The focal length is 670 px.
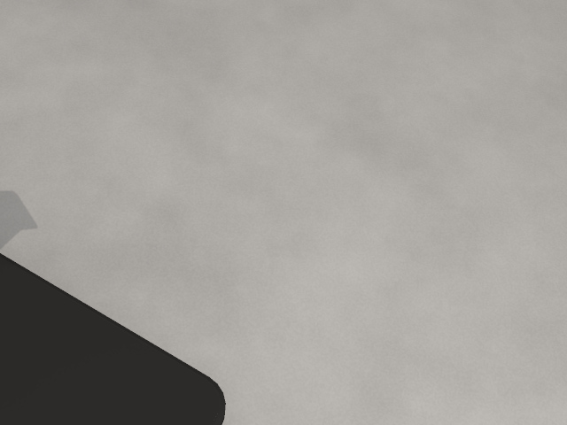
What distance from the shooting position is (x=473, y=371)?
0.731 feet

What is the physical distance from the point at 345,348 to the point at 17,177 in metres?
0.13

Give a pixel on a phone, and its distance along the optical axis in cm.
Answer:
[17, 342], 20.1 cm

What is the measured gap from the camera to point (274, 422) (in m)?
0.20

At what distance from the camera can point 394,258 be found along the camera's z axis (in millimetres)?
244

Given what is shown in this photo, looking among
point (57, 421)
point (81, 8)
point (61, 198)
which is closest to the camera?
point (57, 421)

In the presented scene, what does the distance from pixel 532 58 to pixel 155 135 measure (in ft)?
0.59

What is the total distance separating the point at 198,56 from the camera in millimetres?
293

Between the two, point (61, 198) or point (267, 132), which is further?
point (267, 132)

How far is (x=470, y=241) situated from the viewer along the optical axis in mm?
253

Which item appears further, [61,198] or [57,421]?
[61,198]

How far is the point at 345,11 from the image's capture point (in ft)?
1.05

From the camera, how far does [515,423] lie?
0.21 m

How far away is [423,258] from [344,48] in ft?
0.37

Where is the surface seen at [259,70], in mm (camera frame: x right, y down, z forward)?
(-11, -62, 292)

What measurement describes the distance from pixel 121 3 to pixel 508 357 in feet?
0.73

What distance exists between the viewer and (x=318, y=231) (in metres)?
0.25

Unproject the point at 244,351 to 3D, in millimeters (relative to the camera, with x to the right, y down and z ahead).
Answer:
(-13, 45, 217)
